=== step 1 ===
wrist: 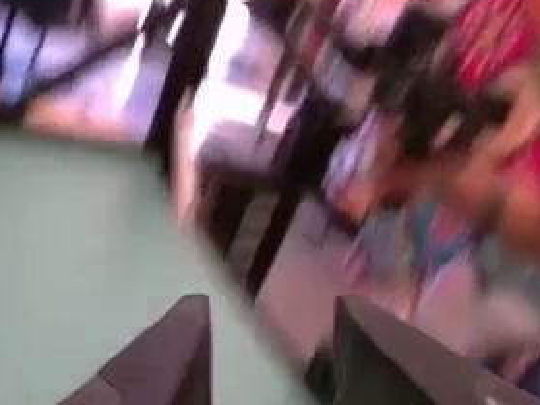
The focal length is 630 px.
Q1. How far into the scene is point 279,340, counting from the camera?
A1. 60.4 cm.

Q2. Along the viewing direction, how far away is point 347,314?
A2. 9.9 cm.

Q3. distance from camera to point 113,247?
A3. 63.9 cm.

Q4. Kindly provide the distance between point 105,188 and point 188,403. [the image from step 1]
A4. 70.7 cm.

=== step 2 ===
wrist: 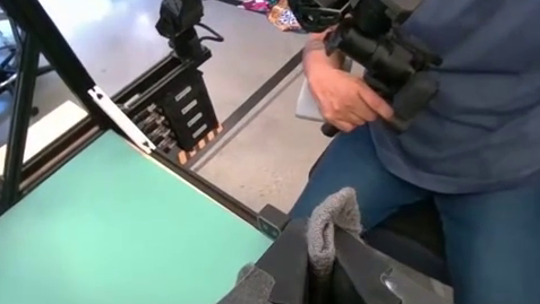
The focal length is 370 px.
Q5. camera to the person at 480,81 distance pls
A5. 51.9 cm.

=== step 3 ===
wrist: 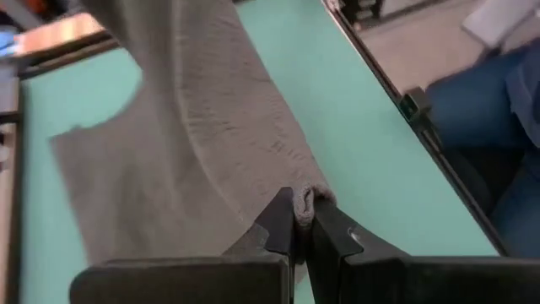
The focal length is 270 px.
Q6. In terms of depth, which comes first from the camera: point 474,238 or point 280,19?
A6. Point 474,238.

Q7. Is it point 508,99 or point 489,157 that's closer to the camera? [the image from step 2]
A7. Point 508,99.

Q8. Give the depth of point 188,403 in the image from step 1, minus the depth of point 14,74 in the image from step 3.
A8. -63.3 cm.

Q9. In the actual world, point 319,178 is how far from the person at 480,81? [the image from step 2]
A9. 37.9 cm.

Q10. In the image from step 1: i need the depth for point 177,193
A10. 78.3 cm.

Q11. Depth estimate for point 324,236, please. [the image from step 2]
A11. 8.8 cm.

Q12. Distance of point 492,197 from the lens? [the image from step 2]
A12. 65.2 cm.

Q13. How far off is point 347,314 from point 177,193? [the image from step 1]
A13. 69.7 cm.

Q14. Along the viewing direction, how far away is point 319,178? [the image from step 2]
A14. 80.4 cm.

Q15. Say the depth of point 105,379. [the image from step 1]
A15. 7.2 cm.

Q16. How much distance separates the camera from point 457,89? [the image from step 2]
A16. 53.5 cm.

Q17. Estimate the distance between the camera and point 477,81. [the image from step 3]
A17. 66.7 cm.

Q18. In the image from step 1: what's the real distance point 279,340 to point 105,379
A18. 54.4 cm.

